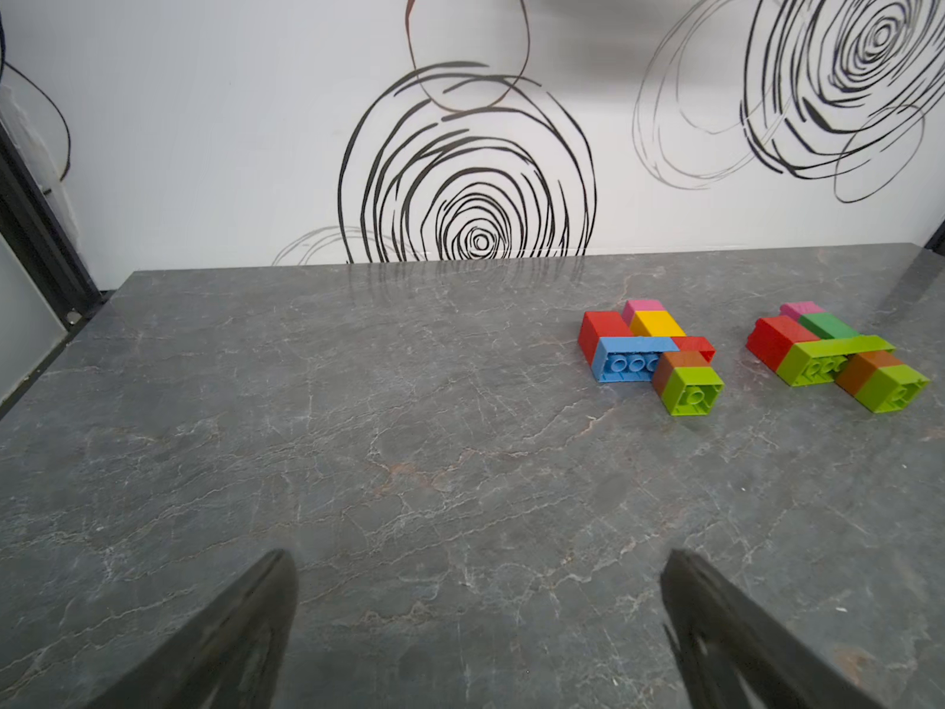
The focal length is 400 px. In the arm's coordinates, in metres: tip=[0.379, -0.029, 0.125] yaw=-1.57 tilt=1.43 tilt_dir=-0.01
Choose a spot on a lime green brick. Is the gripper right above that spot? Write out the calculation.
Lime green brick: at (895, 385)
Going straight down, the gripper lands: below the image
Gap right in the image ≈ 0.338 m
Gap up in the image ≈ 0.198 m
Image right, in the arm's axes = (cos(yaw), sin(yaw)) = (cos(-1.57), sin(-1.57)) = (0.001, -1.000)
Image up, in the arm's axes = (-sin(yaw), cos(yaw)) = (1.000, 0.001)
Move = gap right × image right + gap up × image up = 0.338 × (0.001, -1.000) + 0.198 × (1.000, 0.001) = (0.198, -0.338) m
Target = tip + move = (0.379, -0.029) + (0.198, -0.338) = (0.577, -0.367) m
Length of the move = √(0.198² + (-0.338)²) = 0.392 m
Lined up (within 0.02 m)? 0.392 ≥ 0.02, so no
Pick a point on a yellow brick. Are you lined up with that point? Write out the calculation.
Yellow brick: at (655, 323)
Going straight down, the gripper lands: below the image
Gap right in the image ≈ 0.163 m
Gap up in the image ≈ 0.260 m
Image right, in the arm's axes = (cos(yaw), sin(yaw)) = (cos(-1.57), sin(-1.57)) = (0.001, -1.000)
Image up, in the arm's axes = (-sin(yaw), cos(yaw)) = (1.000, 0.001)
Move = gap right × image right + gap up × image up = 0.163 × (0.001, -1.000) + 0.260 × (1.000, 0.001) = (0.260, -0.163) m
Target = tip + move = (0.379, -0.029) + (0.260, -0.163) = (0.639, -0.192) m
Length of the move = √(0.260² + (-0.163)²) = 0.307 m
Lined up (within 0.02 m)? 0.307 ≥ 0.02, so no
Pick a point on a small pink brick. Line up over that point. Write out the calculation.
Small pink brick: at (792, 308)
Going straight down, the gripper lands: below the image
Gap right in the image ≈ 0.318 m
Gap up in the image ≈ 0.301 m
Image right, in the arm's axes = (cos(yaw), sin(yaw)) = (cos(-1.57), sin(-1.57)) = (0.001, -1.000)
Image up, in the arm's axes = (-sin(yaw), cos(yaw)) = (1.000, 0.001)
Move = gap right × image right + gap up × image up = 0.318 × (0.001, -1.000) + 0.301 × (1.000, 0.001) = (0.301, -0.318) m
Target = tip + move = (0.379, -0.029) + (0.301, -0.318) = (0.680, -0.347) m
Length of the move = √(0.301² + (-0.318)²) = 0.438 m
Lined up before the move (within 0.02 m)? 0.438 ≥ 0.02, so no
